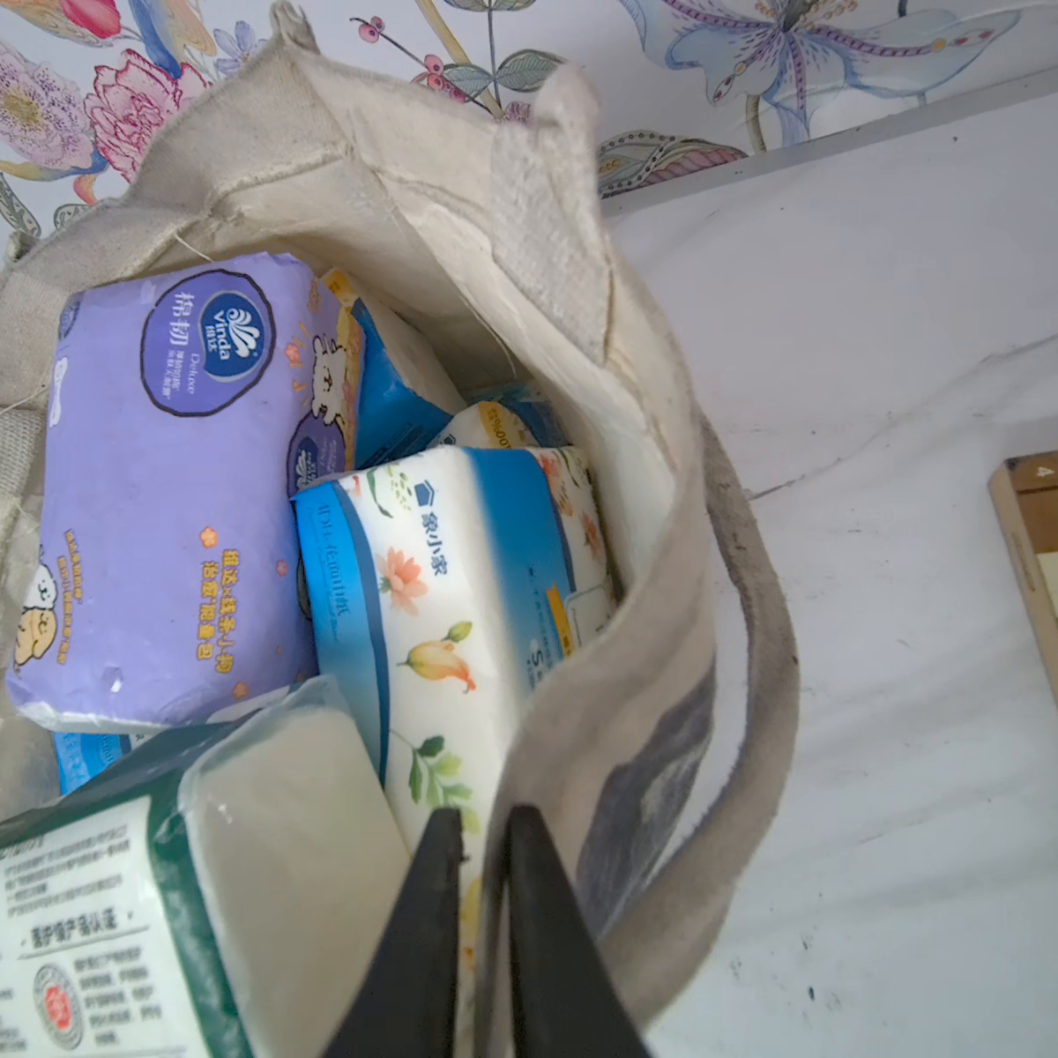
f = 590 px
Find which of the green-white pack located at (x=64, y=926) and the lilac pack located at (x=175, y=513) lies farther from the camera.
That would be the lilac pack.
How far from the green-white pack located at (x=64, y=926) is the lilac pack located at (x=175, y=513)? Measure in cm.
9.1 cm or so.
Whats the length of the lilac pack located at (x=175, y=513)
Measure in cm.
My estimate is 12.9 cm.
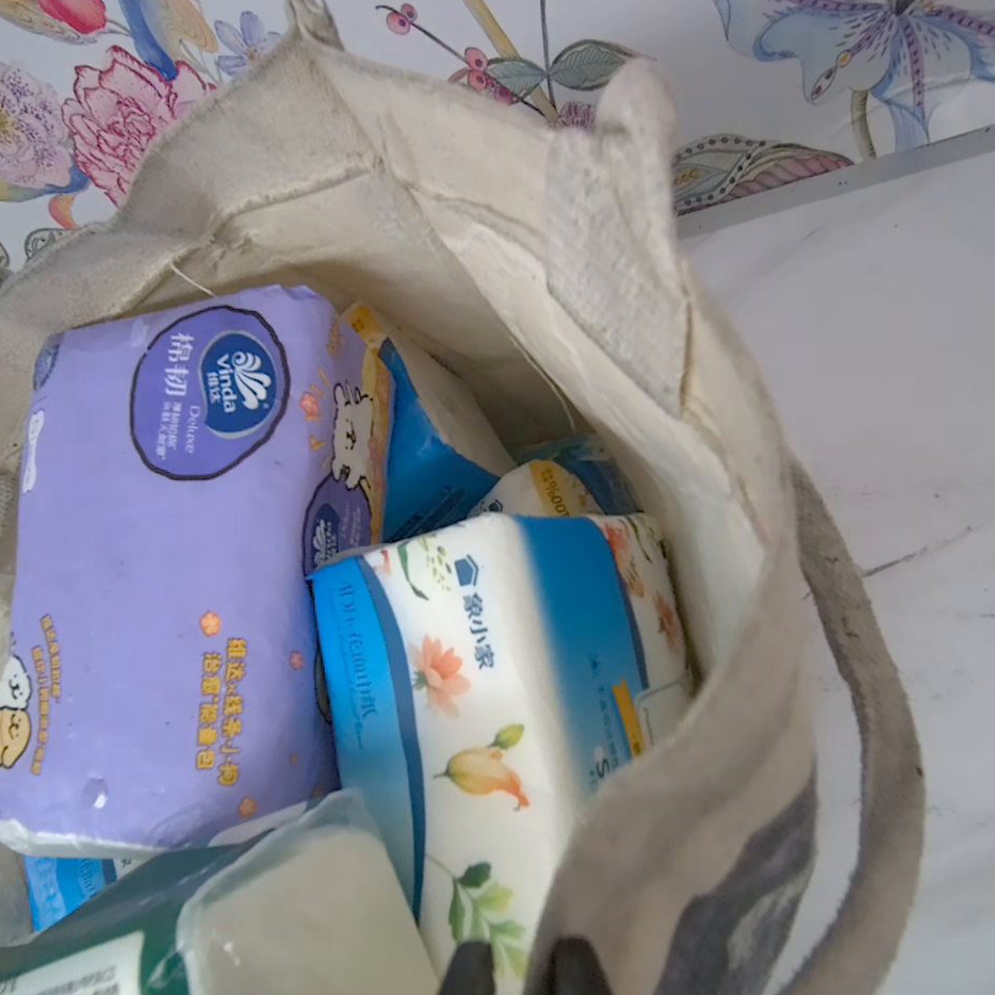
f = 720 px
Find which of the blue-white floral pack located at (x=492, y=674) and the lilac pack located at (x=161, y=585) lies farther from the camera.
That would be the lilac pack.
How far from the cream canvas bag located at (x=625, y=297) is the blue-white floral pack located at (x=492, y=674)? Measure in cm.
7.4 cm or so.
